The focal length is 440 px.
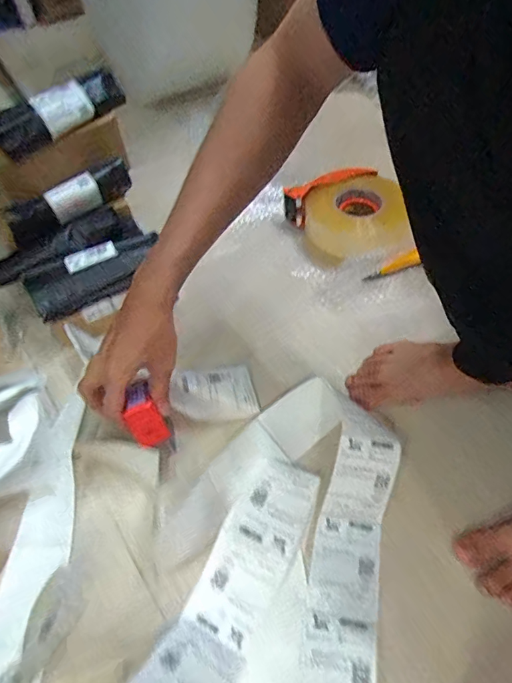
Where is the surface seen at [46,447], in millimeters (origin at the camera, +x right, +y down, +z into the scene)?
(-262, 133, 553)

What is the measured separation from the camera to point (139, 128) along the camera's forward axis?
849mm

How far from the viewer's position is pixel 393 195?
72.7 cm

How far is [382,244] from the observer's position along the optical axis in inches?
28.29

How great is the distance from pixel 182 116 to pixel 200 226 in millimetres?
745

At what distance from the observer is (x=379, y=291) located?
2.340ft

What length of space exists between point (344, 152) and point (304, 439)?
0.527 meters

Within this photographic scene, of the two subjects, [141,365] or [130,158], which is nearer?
[141,365]

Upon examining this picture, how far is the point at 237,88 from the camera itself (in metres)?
0.406

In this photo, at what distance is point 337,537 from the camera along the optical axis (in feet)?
1.698

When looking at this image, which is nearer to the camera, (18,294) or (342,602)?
(342,602)

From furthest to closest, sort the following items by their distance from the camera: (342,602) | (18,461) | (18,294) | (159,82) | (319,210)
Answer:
(159,82)
(319,210)
(18,294)
(18,461)
(342,602)

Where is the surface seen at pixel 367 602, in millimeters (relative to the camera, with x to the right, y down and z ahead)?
(119, 279, 473)

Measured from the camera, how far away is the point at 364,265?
71.8 centimetres

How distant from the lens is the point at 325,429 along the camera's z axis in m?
0.584

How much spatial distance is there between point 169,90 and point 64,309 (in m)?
0.593

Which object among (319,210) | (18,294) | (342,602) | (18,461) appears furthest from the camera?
(319,210)

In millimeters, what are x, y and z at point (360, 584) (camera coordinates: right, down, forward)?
(116, 267, 487)

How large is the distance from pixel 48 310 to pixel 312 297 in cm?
40.3

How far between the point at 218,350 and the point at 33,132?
0.415 meters

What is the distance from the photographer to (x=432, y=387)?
0.585m

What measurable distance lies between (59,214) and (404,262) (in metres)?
0.549
